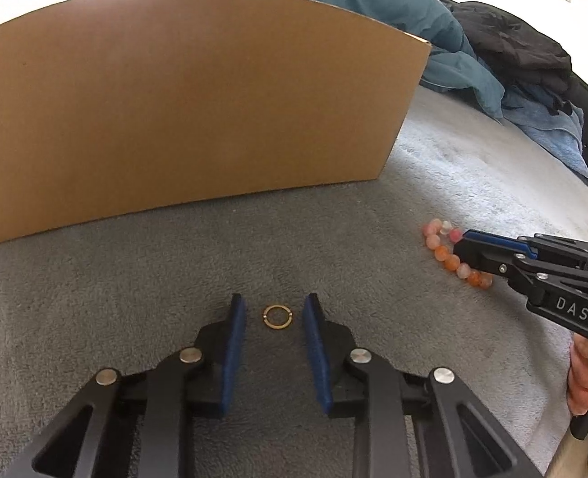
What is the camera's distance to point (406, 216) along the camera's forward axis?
180mm

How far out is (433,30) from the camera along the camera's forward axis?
0.523 m

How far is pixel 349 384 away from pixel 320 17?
0.457 feet

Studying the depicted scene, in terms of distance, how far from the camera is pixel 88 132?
8.5cm

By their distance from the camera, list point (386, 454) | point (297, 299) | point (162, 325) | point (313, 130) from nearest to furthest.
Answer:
1. point (386, 454)
2. point (162, 325)
3. point (297, 299)
4. point (313, 130)

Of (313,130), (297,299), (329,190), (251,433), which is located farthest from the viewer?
(329,190)

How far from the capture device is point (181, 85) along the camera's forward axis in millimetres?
93

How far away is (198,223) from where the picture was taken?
13.7cm

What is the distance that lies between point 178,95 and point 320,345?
0.109 m

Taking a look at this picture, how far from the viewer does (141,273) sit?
0.109 m

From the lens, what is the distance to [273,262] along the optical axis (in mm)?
132

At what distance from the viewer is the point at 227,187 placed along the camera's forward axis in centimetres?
14.7

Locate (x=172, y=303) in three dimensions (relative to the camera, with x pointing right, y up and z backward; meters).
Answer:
(-0.050, -0.027, -0.104)

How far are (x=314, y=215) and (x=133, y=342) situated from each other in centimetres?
11.6

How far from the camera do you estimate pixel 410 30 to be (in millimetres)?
506

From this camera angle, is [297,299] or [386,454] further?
[297,299]

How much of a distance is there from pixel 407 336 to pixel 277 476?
0.083m

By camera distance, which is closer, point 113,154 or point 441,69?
point 113,154

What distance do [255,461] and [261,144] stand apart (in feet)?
0.454

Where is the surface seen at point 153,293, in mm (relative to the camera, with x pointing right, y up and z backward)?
(-59, -23, -105)

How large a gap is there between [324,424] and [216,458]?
0.040 metres

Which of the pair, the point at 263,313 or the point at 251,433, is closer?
the point at 251,433

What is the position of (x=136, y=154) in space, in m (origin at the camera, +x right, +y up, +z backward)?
(-0.070, 0.038, -0.106)
